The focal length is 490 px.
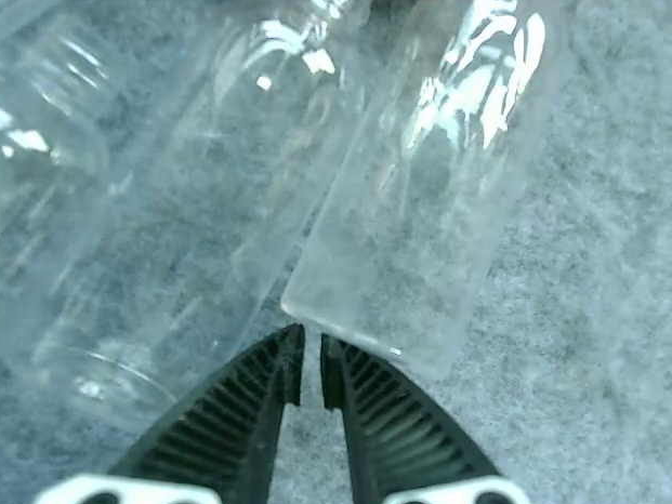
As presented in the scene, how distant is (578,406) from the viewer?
0.142m

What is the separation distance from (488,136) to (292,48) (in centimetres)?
6.1

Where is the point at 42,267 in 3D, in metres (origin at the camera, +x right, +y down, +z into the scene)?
(-0.072, 0.004, 0.122)

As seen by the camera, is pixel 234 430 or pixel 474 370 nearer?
pixel 234 430

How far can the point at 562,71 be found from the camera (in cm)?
14.7

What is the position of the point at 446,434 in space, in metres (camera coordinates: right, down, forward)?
(0.020, 0.033, 0.088)

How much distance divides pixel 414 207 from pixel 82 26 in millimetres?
99

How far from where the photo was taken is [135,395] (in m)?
0.123

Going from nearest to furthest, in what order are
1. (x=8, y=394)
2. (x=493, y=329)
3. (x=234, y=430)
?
(x=234, y=430) < (x=8, y=394) < (x=493, y=329)

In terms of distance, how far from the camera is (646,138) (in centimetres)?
15.1

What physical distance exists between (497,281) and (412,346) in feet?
0.103

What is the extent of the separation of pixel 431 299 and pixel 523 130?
0.189ft

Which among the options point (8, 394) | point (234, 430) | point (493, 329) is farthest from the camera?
point (493, 329)

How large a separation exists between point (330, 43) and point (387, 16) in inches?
0.75

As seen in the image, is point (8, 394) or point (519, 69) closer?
point (8, 394)

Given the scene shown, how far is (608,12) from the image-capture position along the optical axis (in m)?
0.152

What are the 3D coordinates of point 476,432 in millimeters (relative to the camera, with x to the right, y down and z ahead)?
(40, 51, 137)

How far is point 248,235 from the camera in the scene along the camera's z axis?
0.425ft

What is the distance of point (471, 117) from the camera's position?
142 millimetres

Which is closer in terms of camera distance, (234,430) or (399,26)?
(234,430)

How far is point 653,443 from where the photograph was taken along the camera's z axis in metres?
0.145

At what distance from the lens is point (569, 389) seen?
14.2cm

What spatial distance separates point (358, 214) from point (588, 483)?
0.103 m
